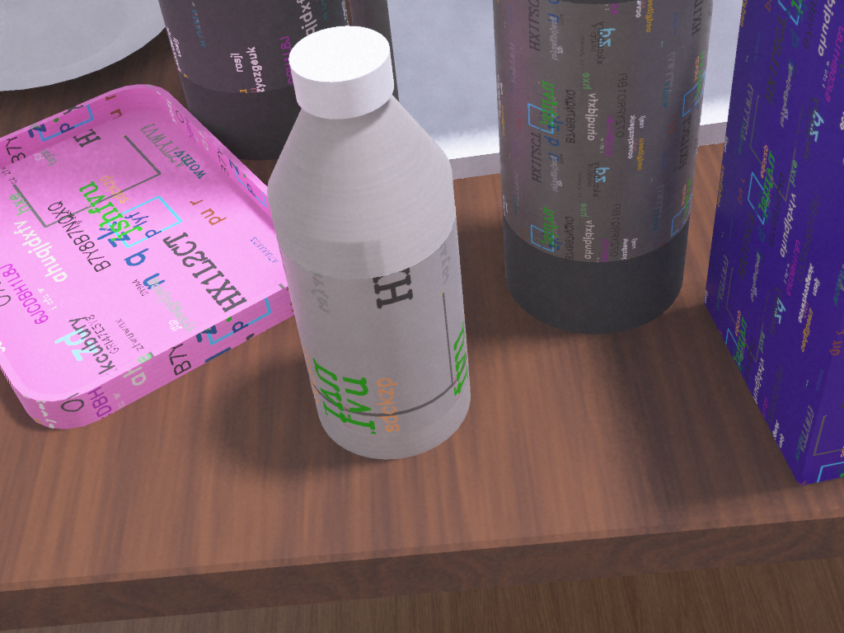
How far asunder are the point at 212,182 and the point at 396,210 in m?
0.23

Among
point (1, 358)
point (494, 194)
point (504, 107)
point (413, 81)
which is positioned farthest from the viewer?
point (413, 81)

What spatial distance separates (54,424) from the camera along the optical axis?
447 millimetres

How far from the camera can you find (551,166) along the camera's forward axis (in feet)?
1.33

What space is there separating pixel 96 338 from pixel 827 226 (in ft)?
0.98

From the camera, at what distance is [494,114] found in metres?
0.55

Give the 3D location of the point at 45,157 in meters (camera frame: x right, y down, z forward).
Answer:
(-0.192, -0.081, 0.574)

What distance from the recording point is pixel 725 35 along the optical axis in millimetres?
583

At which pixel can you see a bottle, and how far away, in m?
[370,252], 0.349 m

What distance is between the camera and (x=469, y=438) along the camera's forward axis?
1.400 ft

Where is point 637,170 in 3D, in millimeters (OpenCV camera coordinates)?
(77, -52, 401)

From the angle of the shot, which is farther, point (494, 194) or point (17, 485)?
point (494, 194)

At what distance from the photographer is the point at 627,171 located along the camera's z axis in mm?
400

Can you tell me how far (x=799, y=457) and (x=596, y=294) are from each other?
99 millimetres

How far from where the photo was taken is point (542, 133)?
397 millimetres

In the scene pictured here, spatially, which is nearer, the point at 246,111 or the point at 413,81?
the point at 246,111

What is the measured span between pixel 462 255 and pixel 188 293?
122mm

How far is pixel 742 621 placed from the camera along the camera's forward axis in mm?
1186
